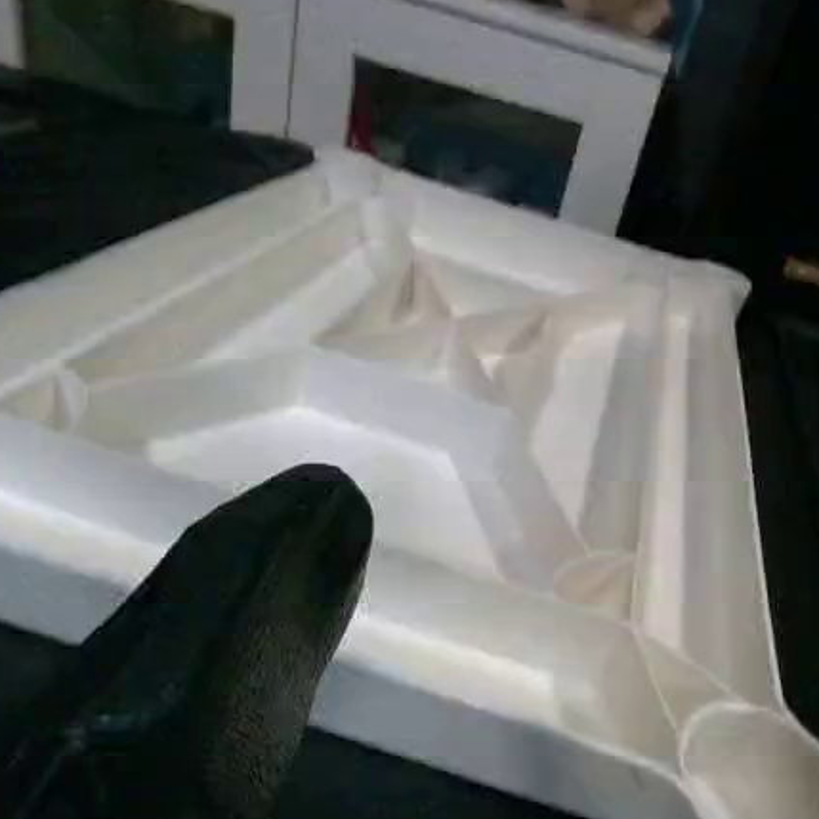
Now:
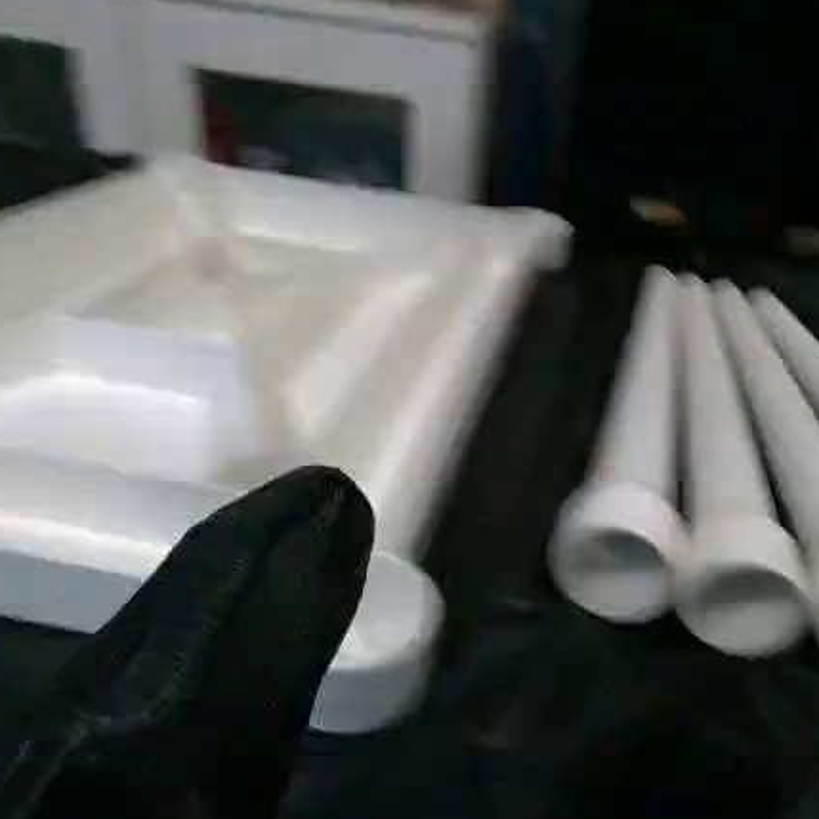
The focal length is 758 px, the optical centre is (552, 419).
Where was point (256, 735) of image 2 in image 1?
on the gripper
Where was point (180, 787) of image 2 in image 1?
on the gripper
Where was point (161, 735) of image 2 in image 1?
on the gripper
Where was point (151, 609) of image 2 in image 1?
on the gripper
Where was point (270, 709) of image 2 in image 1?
on the gripper
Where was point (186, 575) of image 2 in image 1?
on the gripper
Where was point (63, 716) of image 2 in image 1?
on the gripper
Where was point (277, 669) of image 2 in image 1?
on the gripper
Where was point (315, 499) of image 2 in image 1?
on the gripper
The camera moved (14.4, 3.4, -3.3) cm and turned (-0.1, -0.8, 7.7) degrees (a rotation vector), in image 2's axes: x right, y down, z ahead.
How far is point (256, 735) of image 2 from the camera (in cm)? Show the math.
In image 1: it moves with the camera, so can't triangulate
Estimated depth ≈ 7.2 cm
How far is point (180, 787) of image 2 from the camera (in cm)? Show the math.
In image 1: it moves with the camera, so can't triangulate
Estimated depth ≈ 6.2 cm
